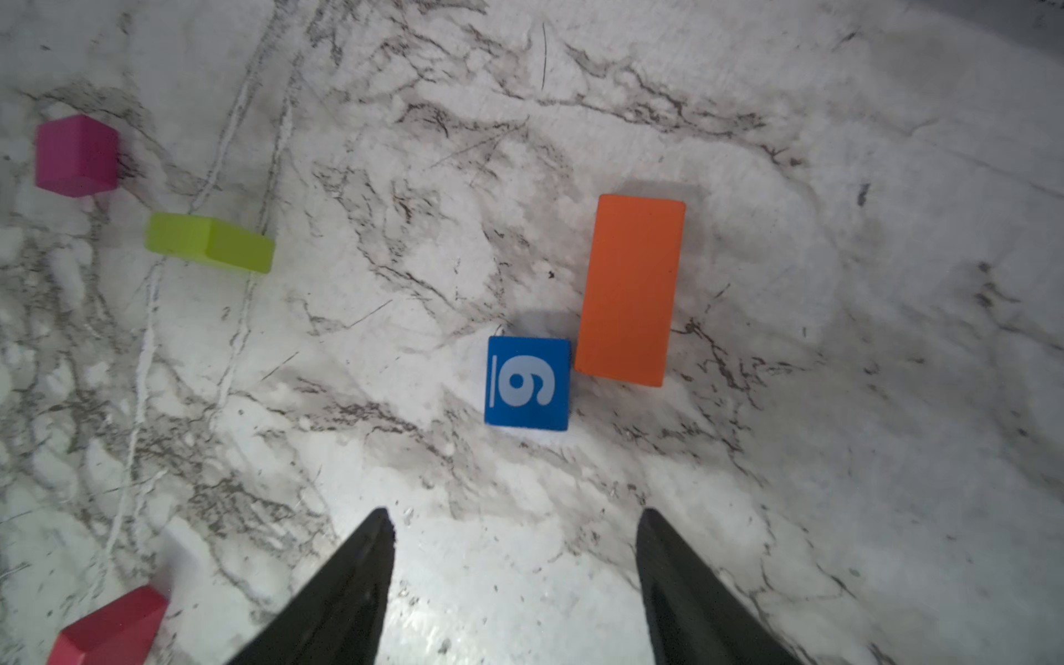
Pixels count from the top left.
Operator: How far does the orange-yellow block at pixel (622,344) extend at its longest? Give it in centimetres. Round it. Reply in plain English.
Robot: The estimate for the length of the orange-yellow block at pixel (622,344) is 6 centimeters.
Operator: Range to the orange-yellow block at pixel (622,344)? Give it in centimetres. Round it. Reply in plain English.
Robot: The depth of the orange-yellow block at pixel (622,344) is 13 centimeters.
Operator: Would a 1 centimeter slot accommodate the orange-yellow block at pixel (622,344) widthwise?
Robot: no
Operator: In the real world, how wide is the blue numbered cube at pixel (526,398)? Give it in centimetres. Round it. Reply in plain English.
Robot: The blue numbered cube at pixel (526,398) measures 3 centimeters across.
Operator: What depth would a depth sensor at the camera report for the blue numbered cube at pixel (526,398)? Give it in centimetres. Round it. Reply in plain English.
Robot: The blue numbered cube at pixel (526,398) lies at roughly 13 centimeters from the camera.
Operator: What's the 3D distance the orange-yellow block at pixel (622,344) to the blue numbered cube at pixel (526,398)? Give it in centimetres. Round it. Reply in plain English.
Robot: The 3D distance between the orange-yellow block at pixel (622,344) and the blue numbered cube at pixel (526,398) comes to 4 centimeters.
